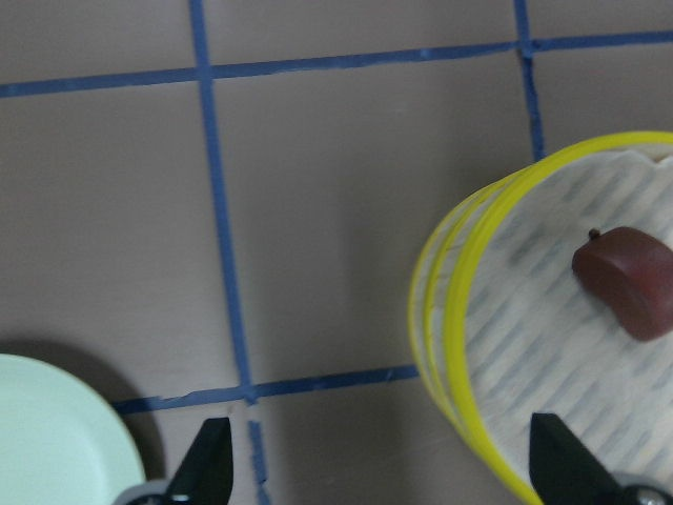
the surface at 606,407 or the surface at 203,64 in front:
the surface at 606,407
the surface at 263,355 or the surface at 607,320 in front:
the surface at 607,320
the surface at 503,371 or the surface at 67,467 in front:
the surface at 503,371
